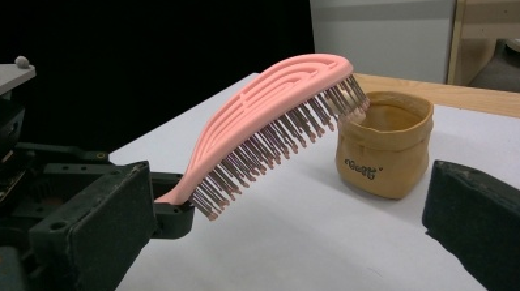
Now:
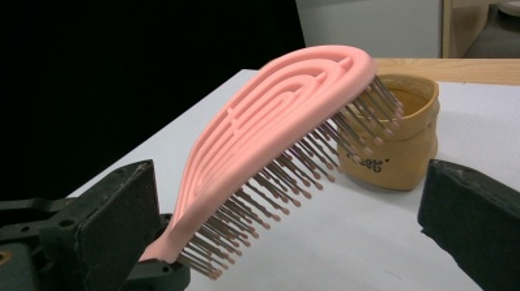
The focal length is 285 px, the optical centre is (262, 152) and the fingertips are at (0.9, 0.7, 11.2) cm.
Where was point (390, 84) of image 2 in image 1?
[390, 100]
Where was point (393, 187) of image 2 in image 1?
[384, 195]
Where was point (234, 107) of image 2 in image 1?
[246, 93]
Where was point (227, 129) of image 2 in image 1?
[239, 108]
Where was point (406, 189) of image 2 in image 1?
[396, 198]
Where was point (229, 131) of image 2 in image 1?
[240, 109]
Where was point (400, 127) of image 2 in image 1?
[395, 139]
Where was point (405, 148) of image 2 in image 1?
[398, 159]
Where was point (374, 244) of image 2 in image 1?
[362, 244]
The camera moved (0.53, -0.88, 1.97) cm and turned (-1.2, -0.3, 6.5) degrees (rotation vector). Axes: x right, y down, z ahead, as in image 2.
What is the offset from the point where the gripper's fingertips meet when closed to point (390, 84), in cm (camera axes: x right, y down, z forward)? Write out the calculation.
In image 1: (390, 100)
Lens distortion: small
Without the rotation = (390, 100) rotated by (1.2, 0.3, -6.5) degrees = (385, 79)
Disparity in x = 385 - 390 = -5 px, too small to triangulate
Depth by eye ~ 24.6 cm
Right of the camera = (x - centre x) * depth / focal length = (390 - 262) * 24.6 / 285 = 11.0 cm
Down from the camera = (y - centre y) * depth / focal length = (84 - 152) * 24.6 / 285 = -5.9 cm
Offset = (right, down, depth) - fingertips = (11.0, -5.9, 24.6) - (0.9, 0.7, 11.2) = (10.1, -6.6, 13.4) cm
Between the fingers? no
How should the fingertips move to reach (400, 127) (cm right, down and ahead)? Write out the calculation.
In image 1: (395, 139)
Lens distortion: small
Without the rotation = (395, 139) rotated by (1.2, 0.3, -6.5) degrees = (394, 118)
Disparity in y = 118 - 127 = -9 px, too small to triangulate
Depth by eye ~ 19.9 cm
Right of the camera = (x - centre x) * depth / focal length = (400 - 262) * 19.9 / 285 = 9.6 cm
Down from the camera = (y - centre y) * depth / focal length = (127 - 152) * 19.9 / 285 = -1.7 cm
Offset = (right, down, depth) - fingertips = (9.6, -1.7, 19.9) - (0.9, 0.7, 11.2) = (8.7, -2.4, 8.7) cm
Between the fingers? no
